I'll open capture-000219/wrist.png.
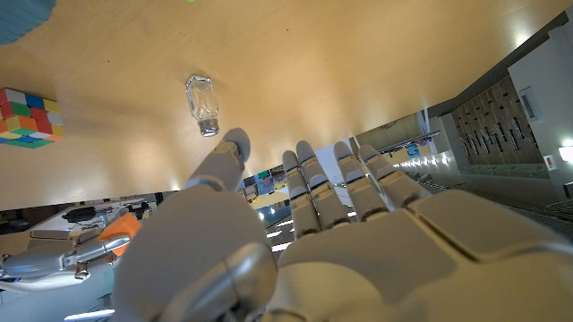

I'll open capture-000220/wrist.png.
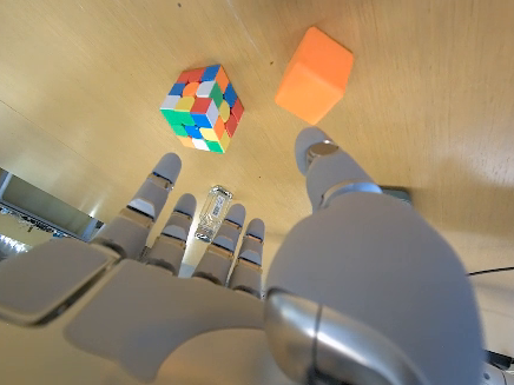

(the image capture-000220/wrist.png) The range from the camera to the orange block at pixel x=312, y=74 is 19.3 cm.
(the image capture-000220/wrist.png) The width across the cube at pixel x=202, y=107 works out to 7.7 cm.
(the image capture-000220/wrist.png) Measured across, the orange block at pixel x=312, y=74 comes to 4.6 cm.
